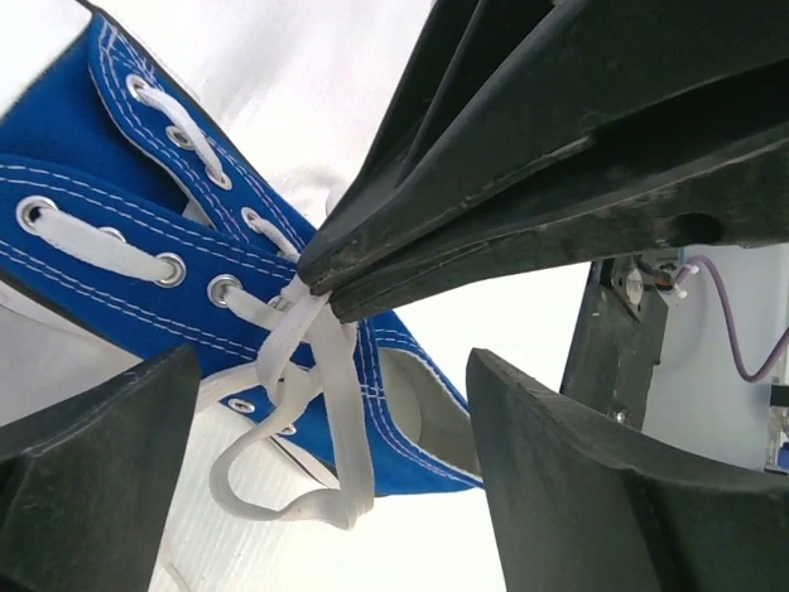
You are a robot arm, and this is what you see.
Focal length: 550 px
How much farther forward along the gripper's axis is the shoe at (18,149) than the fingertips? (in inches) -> 1.1 inches
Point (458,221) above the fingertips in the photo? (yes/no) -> yes
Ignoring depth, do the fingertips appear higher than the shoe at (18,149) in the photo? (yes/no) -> no
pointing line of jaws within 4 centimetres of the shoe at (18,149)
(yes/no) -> no
